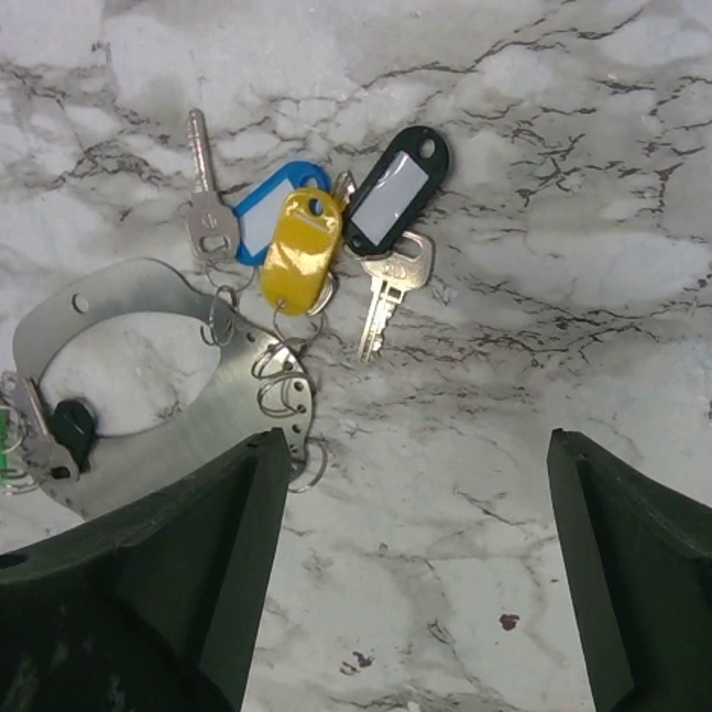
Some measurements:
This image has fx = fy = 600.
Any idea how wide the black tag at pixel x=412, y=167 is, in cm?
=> 2.2 centimetres.
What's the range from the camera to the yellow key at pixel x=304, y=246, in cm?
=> 20.8 centimetres.
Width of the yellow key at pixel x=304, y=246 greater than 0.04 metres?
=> No.
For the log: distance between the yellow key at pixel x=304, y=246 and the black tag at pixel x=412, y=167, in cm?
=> 4.7 centimetres.
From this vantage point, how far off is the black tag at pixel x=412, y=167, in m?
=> 0.191 metres.
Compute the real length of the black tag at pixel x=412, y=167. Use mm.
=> 48 millimetres.
